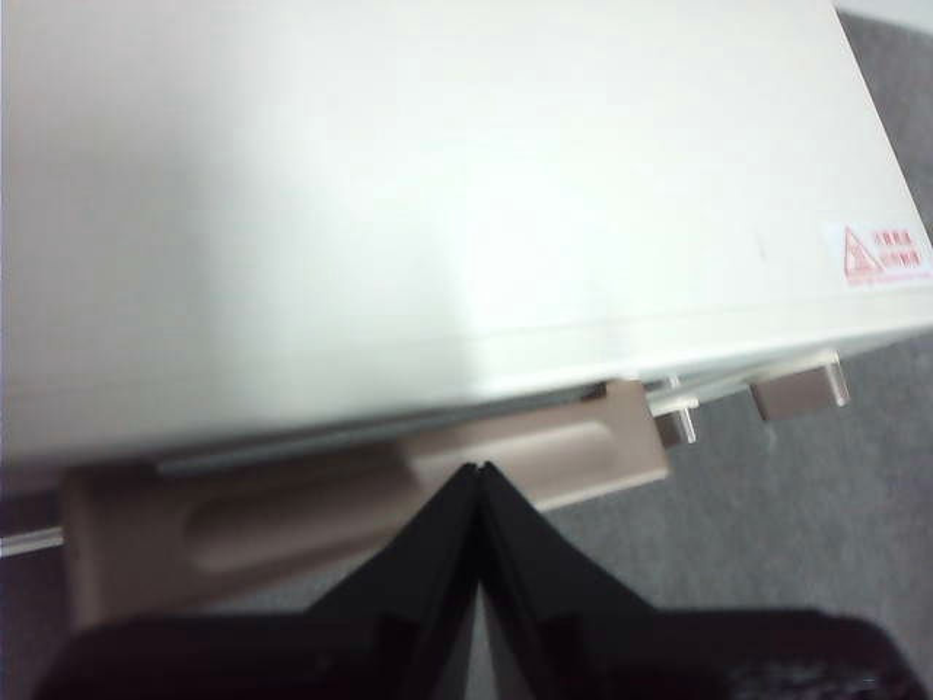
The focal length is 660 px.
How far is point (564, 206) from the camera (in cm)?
17.2
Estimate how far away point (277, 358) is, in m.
0.128
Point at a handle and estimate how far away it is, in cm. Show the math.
Pixel: (381, 489)
Edge pixels: (65, 553), (663, 451)
Size in the image = sqrt((663 - 65)**2 + (553 - 451)**2) = 607 px
Actual size ~ 13.7 cm
Depth = focal length * actual size / size in the image = 660 * 13.7 / 607 = 14.9 cm
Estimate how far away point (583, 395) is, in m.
0.184
